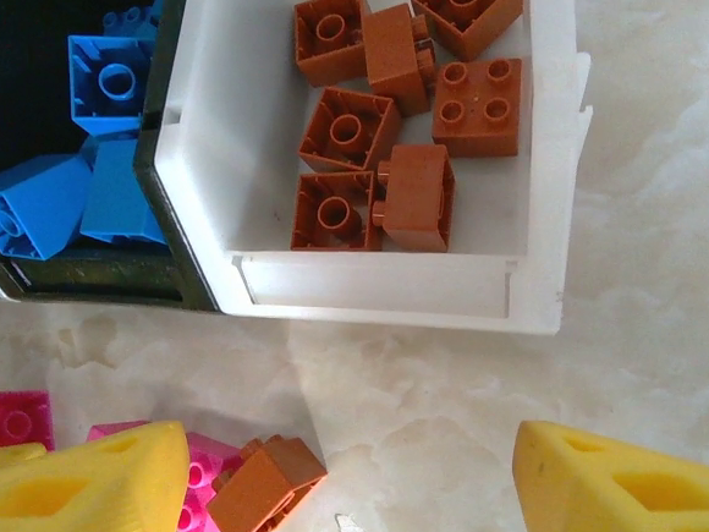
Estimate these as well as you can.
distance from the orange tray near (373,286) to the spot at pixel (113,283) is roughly 12 cm
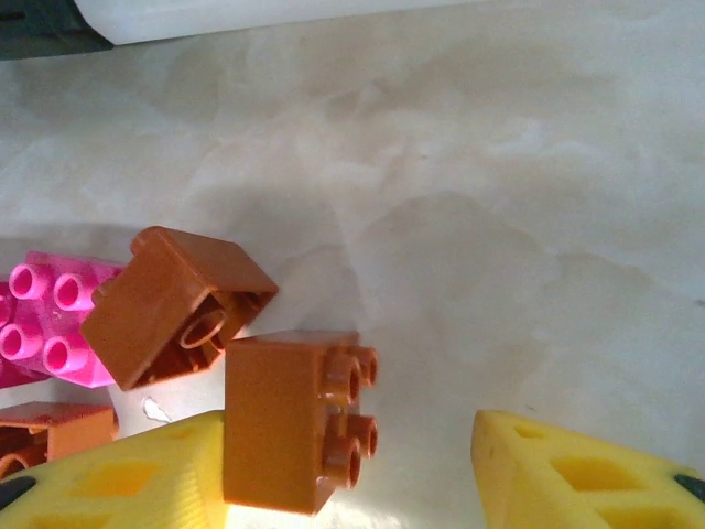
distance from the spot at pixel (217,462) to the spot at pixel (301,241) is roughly 6 cm
